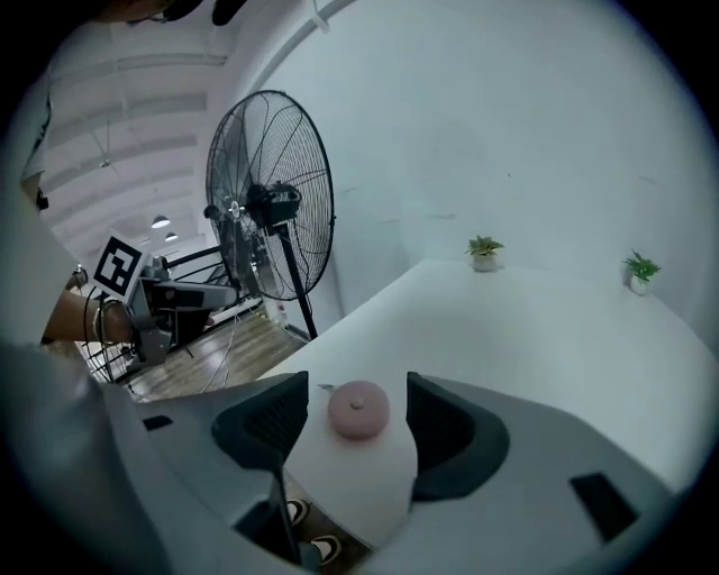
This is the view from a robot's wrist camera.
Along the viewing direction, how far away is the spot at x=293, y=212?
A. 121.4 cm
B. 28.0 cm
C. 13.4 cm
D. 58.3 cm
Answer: D. 58.3 cm
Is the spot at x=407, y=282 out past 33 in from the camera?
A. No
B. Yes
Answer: A. No
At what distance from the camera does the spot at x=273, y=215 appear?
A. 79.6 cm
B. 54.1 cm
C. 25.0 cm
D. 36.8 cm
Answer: B. 54.1 cm
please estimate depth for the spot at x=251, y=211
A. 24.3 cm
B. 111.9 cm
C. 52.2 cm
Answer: C. 52.2 cm
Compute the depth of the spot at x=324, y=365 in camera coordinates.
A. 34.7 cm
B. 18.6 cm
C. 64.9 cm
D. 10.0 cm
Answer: B. 18.6 cm
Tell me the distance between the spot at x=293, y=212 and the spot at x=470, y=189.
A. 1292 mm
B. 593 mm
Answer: B. 593 mm
